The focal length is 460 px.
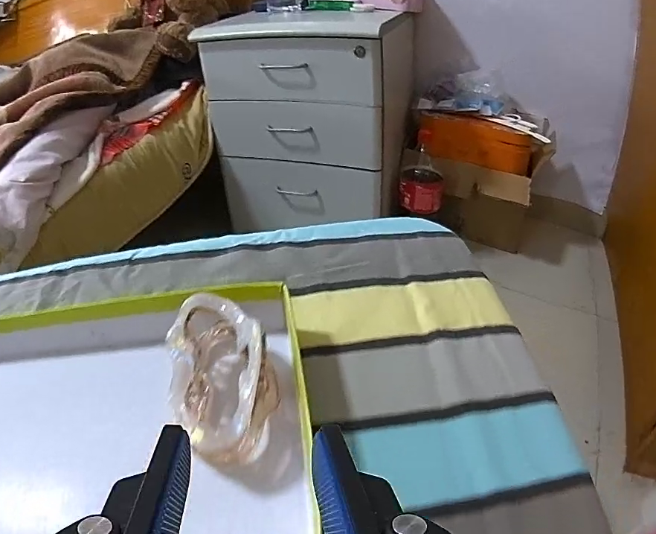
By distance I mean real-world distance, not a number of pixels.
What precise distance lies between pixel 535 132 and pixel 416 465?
3.414 ft

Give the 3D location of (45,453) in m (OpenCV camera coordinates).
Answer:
(-0.145, 0.096, 0.191)

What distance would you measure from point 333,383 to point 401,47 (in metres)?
0.930

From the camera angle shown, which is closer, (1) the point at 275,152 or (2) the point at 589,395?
(2) the point at 589,395

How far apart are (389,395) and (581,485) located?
0.113m

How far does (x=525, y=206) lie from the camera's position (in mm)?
1031

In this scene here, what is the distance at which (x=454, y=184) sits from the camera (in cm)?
109.7

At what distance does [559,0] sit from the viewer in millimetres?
950

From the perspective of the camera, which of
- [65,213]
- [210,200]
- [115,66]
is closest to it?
[65,213]

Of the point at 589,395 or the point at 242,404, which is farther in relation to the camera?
the point at 589,395

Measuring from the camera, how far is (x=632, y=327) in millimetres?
852

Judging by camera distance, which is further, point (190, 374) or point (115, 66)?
point (115, 66)

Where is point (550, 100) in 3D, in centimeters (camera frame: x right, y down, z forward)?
(63.2, -47.1, 111.8)

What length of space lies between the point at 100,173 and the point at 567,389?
39.72 inches

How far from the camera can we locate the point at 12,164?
618 mm

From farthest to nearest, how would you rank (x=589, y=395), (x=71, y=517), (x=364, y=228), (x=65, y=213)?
1. (x=589, y=395)
2. (x=65, y=213)
3. (x=364, y=228)
4. (x=71, y=517)

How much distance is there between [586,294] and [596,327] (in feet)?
0.380

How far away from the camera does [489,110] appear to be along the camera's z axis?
1.087 meters

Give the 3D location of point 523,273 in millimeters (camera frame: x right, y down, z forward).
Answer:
(506, 5, 1109)

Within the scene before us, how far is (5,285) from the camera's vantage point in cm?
30.7

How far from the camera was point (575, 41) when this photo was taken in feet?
3.266

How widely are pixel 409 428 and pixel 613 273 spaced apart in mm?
1150

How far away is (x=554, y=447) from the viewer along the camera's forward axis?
0.200 metres
